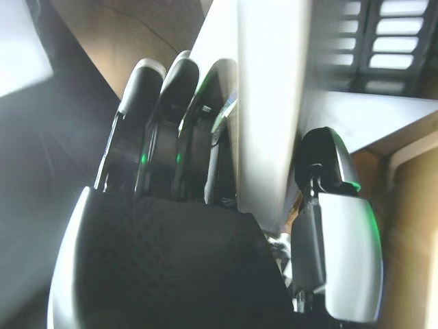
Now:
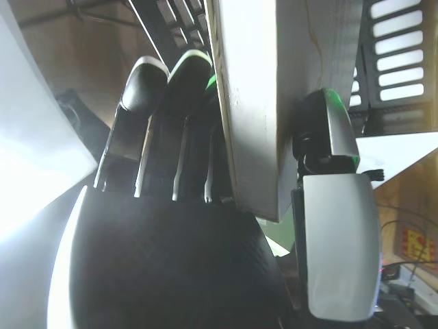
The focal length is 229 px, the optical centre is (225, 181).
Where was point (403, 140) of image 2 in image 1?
[380, 112]
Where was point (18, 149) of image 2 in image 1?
out of view
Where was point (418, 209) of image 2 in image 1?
[364, 194]
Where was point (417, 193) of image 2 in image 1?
[367, 181]
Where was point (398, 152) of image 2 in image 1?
[372, 125]
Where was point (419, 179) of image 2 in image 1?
[371, 169]
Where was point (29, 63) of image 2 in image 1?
out of view
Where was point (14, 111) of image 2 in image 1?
out of view
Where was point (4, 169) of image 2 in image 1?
out of view
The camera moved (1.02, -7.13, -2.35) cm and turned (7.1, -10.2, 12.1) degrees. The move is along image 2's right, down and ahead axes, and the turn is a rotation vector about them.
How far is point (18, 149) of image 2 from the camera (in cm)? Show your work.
Same point in image 1: out of view, so can't triangulate
Depth by eye ≈ 64.9 cm
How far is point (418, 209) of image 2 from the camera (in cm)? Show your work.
Same point in image 1: (364, 194)
Lens distortion: too large to triangulate
Depth by eye ≈ 72.3 cm
